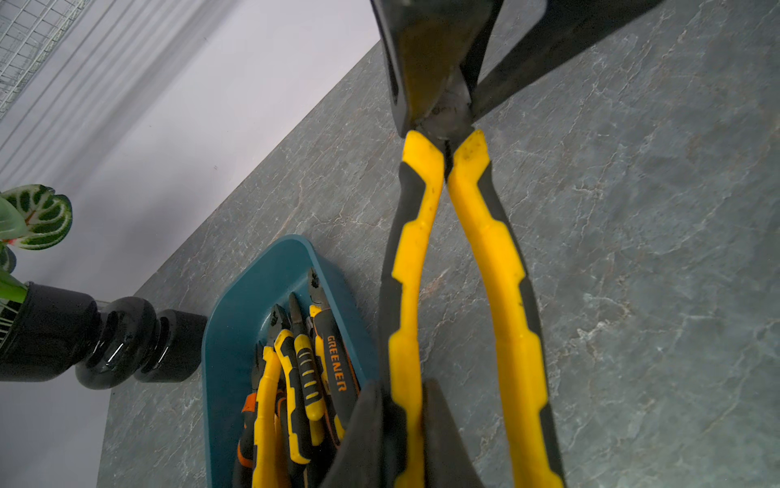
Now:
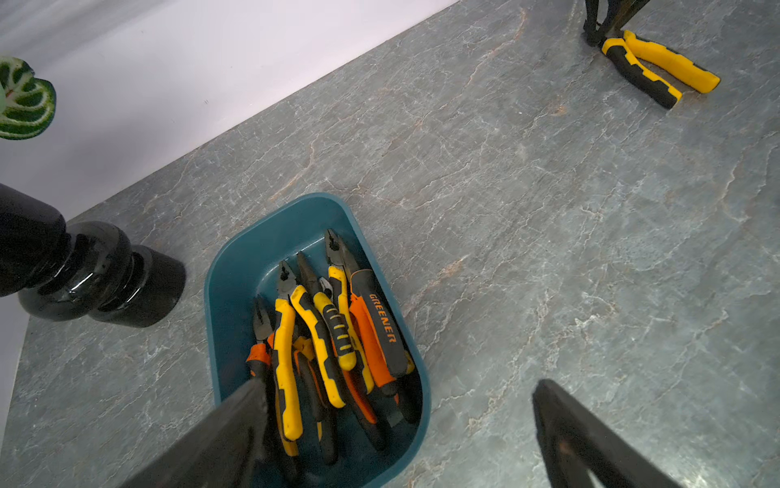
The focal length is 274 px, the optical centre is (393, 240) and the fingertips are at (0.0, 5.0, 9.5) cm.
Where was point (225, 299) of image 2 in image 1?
[225, 352]
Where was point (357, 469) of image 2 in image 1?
out of view
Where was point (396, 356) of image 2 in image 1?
[344, 406]
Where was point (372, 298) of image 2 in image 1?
[330, 340]
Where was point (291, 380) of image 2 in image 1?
[267, 434]
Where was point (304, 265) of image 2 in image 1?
[293, 306]
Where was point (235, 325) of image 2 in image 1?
[235, 376]
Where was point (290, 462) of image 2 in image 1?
out of view
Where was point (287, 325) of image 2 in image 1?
[271, 373]
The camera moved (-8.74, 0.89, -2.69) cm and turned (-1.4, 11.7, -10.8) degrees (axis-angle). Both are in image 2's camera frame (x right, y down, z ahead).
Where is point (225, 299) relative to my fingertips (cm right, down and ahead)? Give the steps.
Same point in image 1: (225, 352)
Lens distortion: small
With the camera's turn undone = (225, 352) rotated by (1.4, -11.7, 10.8) degrees = (116, 319)
Disparity in x = 116 - 225 = -109 px
Pixels from centre = 116 - 393 = -277 px
Depth = (focal length × move right - pixels from centre × move ahead) / disparity = (274 × (-8.74) - (-277) × (-2.69)) / (-109) = (-2394.76 - 745.13) / (-109) = -3139.89 / (-109) = 28.8 cm
Right of the camera ≈ -17.7 cm
Down from the camera ≈ 5.8 cm
Offset = (right, down, depth) - fingertips = (-17.7, 5.8, 28.8) - (0.0, 5.0, 9.5) = (-17.7, 0.8, 19.3) cm
Would closing now pinch that exact spot? no
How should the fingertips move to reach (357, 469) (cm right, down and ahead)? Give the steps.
Same point in image 1: out of view, so can't triangulate
Depth ≈ 23.4 cm
Right of the camera ≈ -3.1 cm
Down from the camera ≈ 18.3 cm
Offset = (right, down, depth) - fingertips = (-3.1, 18.3, 23.4) - (0.0, 5.0, 9.5) = (-3.1, 13.3, 13.9) cm
Would closing now pinch that exact spot? no
